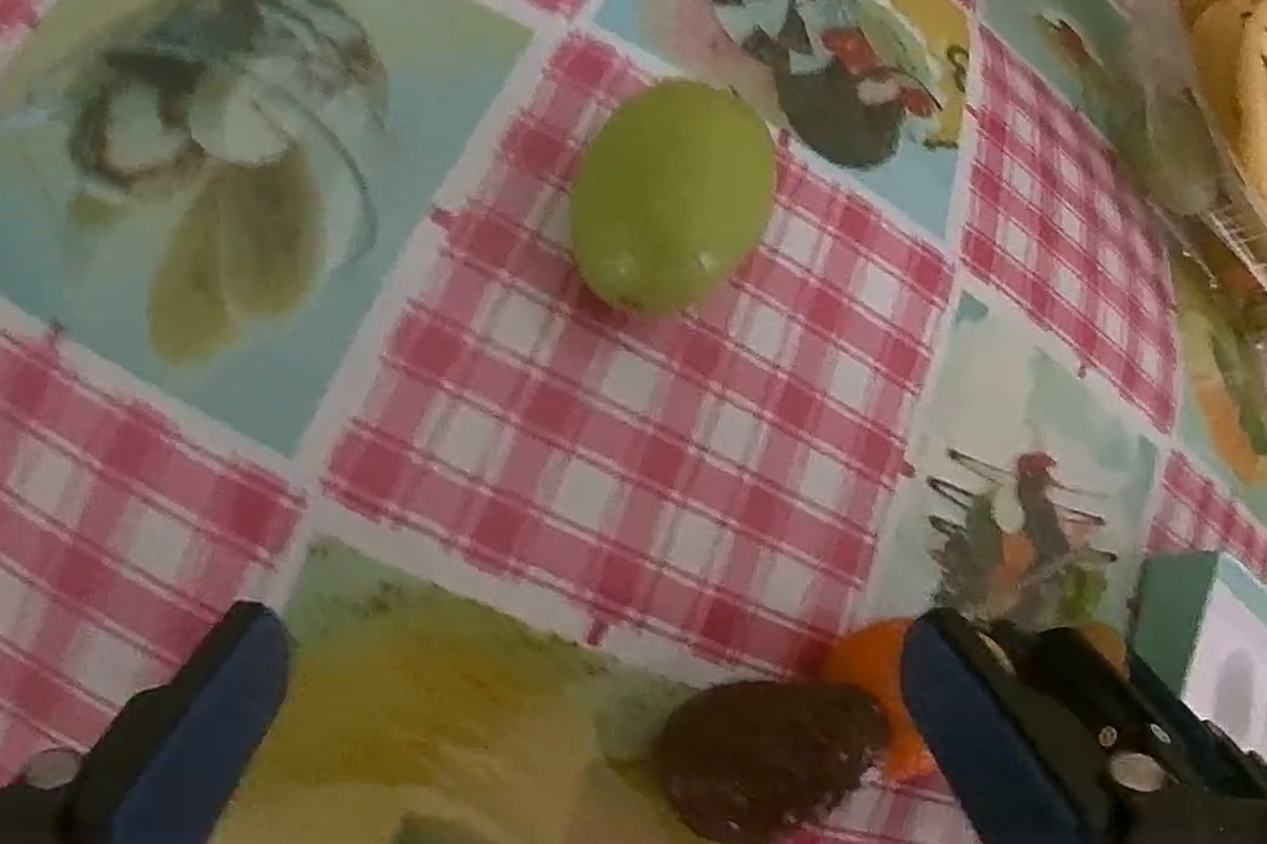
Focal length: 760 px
How wide is the green fruit at <676, 178>, so I know how far to open the claw?
Answer: 3.8 cm
